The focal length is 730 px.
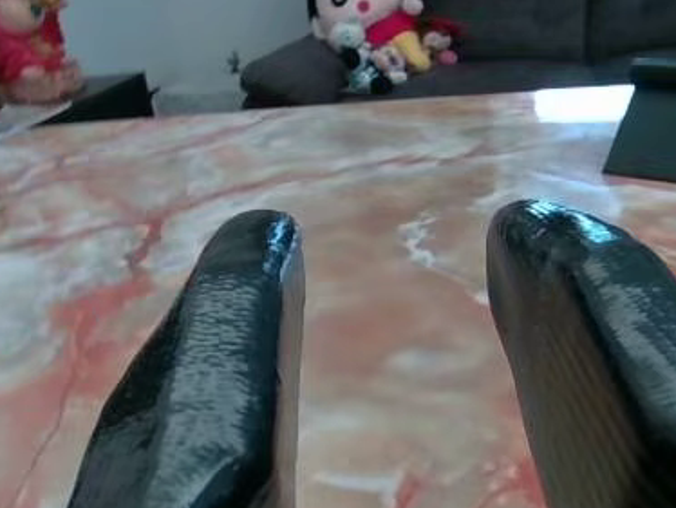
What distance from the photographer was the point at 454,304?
35.1 centimetres

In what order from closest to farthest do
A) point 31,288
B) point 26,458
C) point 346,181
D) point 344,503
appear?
point 344,503 < point 26,458 < point 31,288 < point 346,181

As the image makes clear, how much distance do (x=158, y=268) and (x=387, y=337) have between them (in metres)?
0.168

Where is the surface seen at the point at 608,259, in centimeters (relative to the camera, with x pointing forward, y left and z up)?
(7.3, -2.7, -0.1)

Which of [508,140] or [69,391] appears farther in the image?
[508,140]

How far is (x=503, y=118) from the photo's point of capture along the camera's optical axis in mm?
617

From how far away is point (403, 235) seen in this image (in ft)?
1.412

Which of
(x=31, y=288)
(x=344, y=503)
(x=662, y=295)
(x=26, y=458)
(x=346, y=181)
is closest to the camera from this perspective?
(x=662, y=295)

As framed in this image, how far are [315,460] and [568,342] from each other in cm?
20.5

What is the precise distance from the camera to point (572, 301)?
0.231 ft

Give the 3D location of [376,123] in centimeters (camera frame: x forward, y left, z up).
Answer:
(66.0, -3.3, 11.6)

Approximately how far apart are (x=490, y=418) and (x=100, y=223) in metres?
0.343

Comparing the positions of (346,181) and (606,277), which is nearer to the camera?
(606,277)

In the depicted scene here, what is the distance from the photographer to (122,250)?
466 millimetres

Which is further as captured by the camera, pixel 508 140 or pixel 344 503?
pixel 508 140

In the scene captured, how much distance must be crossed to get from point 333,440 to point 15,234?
0.353 metres

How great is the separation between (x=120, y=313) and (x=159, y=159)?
0.288 meters

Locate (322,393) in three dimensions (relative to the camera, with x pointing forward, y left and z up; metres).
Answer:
(0.299, 0.007, -0.057)

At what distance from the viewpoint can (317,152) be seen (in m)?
0.598

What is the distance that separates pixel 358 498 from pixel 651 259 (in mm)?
189

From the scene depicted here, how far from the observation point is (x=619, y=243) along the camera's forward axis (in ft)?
0.250

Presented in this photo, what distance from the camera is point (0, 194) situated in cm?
62.1

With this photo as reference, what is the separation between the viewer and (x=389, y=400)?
28.9 cm
